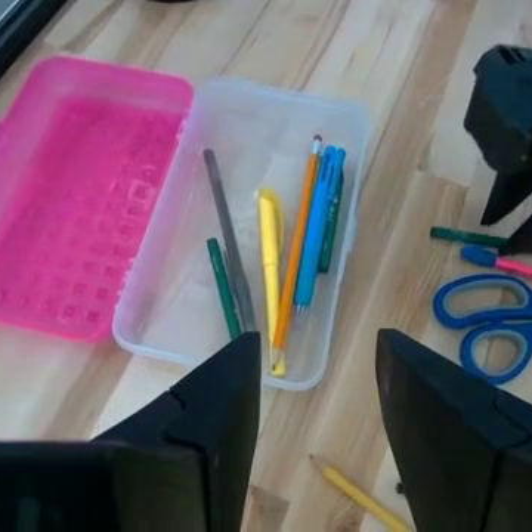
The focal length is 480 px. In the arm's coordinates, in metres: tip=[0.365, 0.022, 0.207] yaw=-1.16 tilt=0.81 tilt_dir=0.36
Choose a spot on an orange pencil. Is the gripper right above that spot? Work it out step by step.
Orange pencil: pixel (294, 251)
Where the gripper would land: (279, 452)
Gap right in the picture ~ 0.010 m
Gap up in the picture ~ 0.130 m
Picture right, in the arm's axes = (cos(yaw), sin(yaw)) = (cos(-1.16), sin(-1.16)) = (0.399, -0.917)
Picture up, in the arm's axes = (-sin(yaw), cos(yaw)) = (0.917, 0.399)
Move = gap right * picture right + gap up * picture up = 0.010 * (0.399, -0.917) + 0.130 * (0.917, 0.399) = (0.123, 0.043) m
Goal = tip + move = (0.365, 0.022) + (0.123, 0.043) = (0.488, 0.065) m
Distance to move = sqrt(0.123**2 + 0.043**2) = 0.130 m
Lined up (within 0.02 m)? 0.130 >= 0.02, so no
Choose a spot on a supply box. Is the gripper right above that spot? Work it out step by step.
Supply box: pixel (244, 235)
Where the gripper would land: (279, 452)
Gap right in the picture ~ -0.026 m
Gap up in the picture ~ 0.149 m
Picture right, in the arm's axes = (cos(yaw), sin(yaw)) = (cos(-1.16), sin(-1.16)) = (0.399, -0.917)
Picture up, in the arm's axes = (-sin(yaw), cos(yaw)) = (0.917, 0.399)
Move = gap right * picture right + gap up * picture up = -0.026 * (0.399, -0.917) + 0.149 * (0.917, 0.399) = (0.126, 0.083) m
Goal = tip + move = (0.365, 0.022) + (0.126, 0.083) = (0.491, 0.105) m
Distance to move = sqrt(0.126**2 + 0.083**2) = 0.151 m
Lined up (within 0.02 m)? 0.151 >= 0.02, so no
